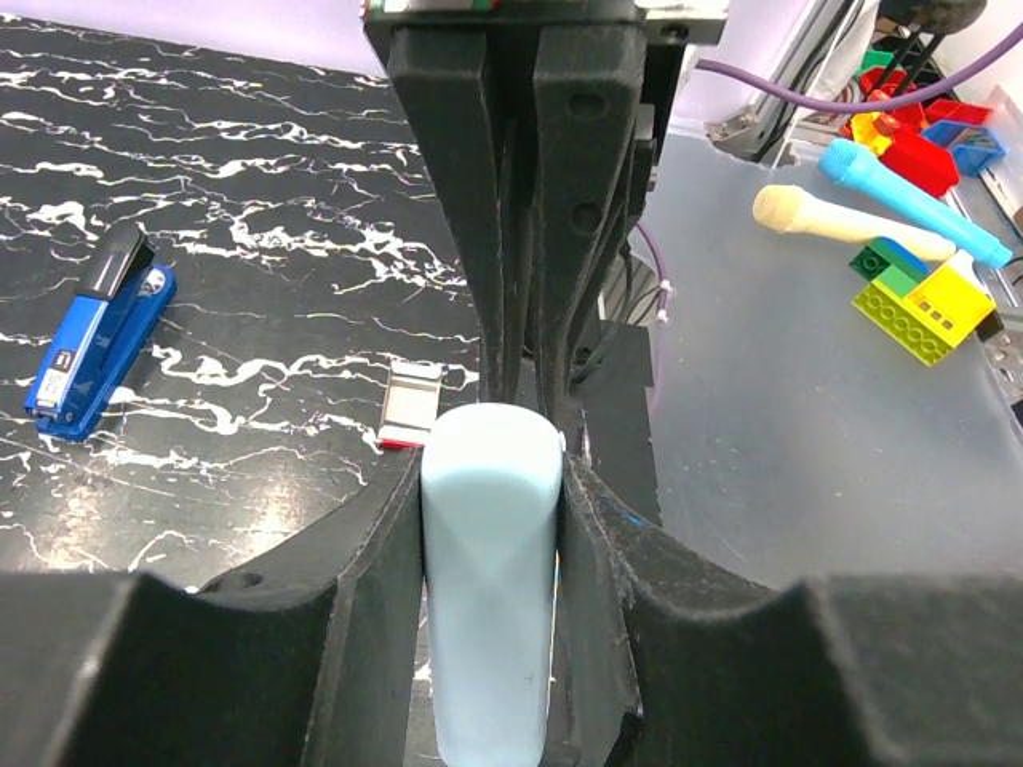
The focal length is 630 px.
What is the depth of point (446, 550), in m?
0.127
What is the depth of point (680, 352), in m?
0.557
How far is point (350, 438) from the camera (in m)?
0.452
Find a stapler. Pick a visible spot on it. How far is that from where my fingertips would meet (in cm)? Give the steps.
Where the fingertips would meet: pixel (491, 465), depth ≈ 14.9 cm
Stapler: pixel (122, 294), depth ≈ 42.8 cm
Forward = object depth - fingertip depth = 42.8 - 14.9 = 27.9 cm
Right of the fingertips ≈ -25.8 cm
Down from the fingertips ≈ -8.3 cm
Distance = √(forward² + right² + down²) = √(27.9² + (-25.8)² + (-8.3)²) = 38.9 cm
